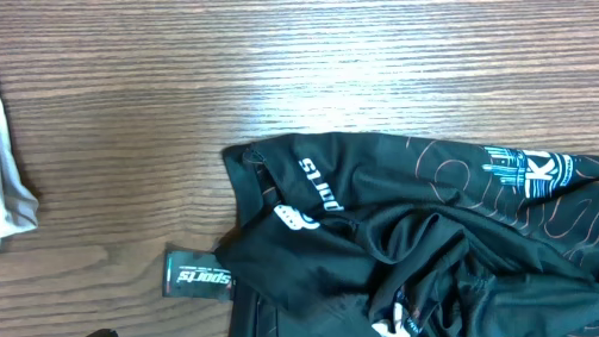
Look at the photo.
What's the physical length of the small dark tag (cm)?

Approx. 4.1 cm

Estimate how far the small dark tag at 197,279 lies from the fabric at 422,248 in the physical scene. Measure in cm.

Approx. 14.5 cm

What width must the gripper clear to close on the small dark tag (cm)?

Approx. 2.9 cm

